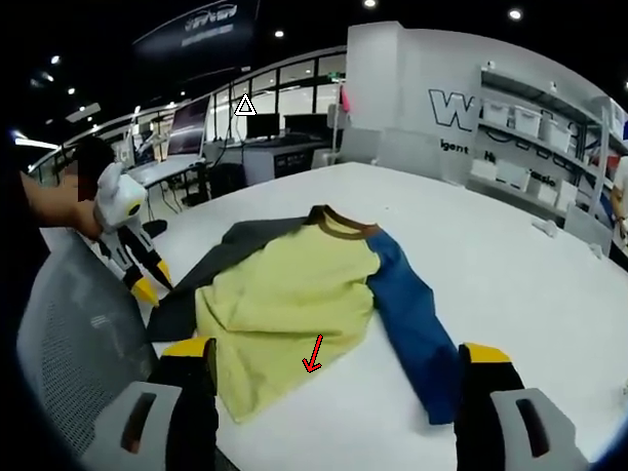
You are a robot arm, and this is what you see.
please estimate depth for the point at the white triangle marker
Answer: Roughly 457.7 cm
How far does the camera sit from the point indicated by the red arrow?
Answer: Roughly 18.6 cm
